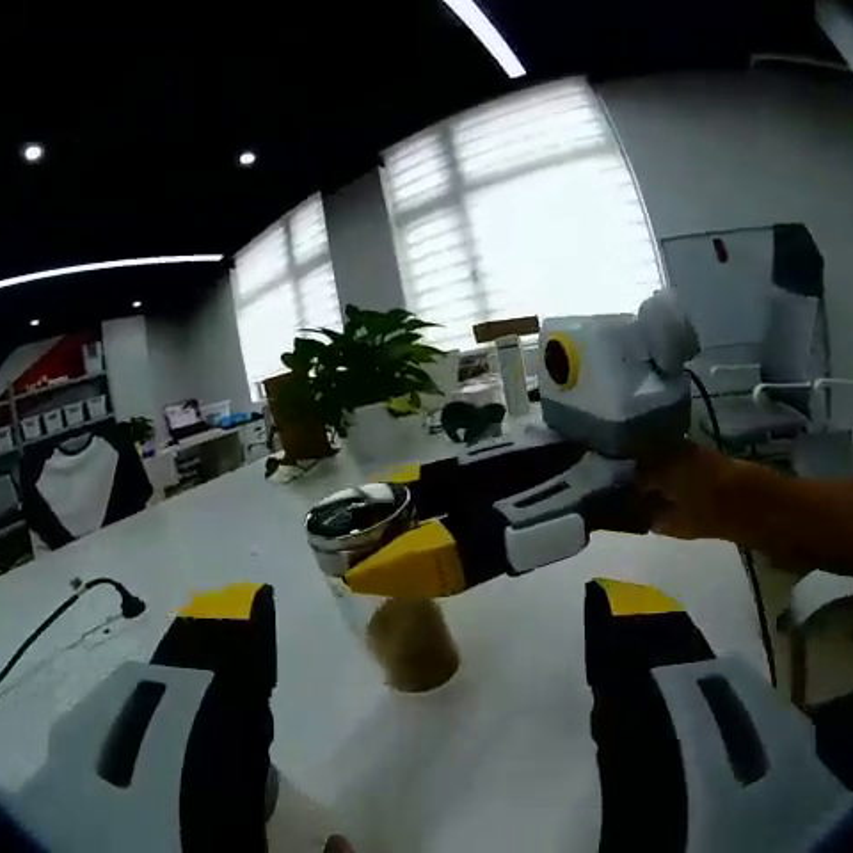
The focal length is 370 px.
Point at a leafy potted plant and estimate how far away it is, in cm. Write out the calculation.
Pixel: (359, 374)
Edges: (317, 415), (426, 345)
Size in pixels = sqrt((426 - 317)^2 + (415 - 345)^2) = 130 px
Physical size: about 30.4 cm
Depth = focal length * physical size / size in pixels = 370 * 30.4 / 130 = 86.5 cm
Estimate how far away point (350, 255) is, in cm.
273.7
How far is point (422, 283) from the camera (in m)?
2.537
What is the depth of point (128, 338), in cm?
364.3
